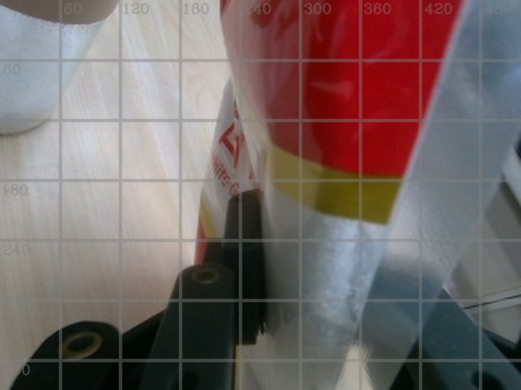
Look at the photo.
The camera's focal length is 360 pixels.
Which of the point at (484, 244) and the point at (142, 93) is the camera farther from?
The point at (484, 244) lies farther out.
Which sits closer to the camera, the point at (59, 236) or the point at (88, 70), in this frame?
The closer one is the point at (59, 236).
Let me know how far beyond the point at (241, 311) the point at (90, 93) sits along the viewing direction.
Close to 5.4 in.
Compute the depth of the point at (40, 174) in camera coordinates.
Its depth is about 6.8 in.
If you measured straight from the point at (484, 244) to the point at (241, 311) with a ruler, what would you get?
Looks like 58.0 in.
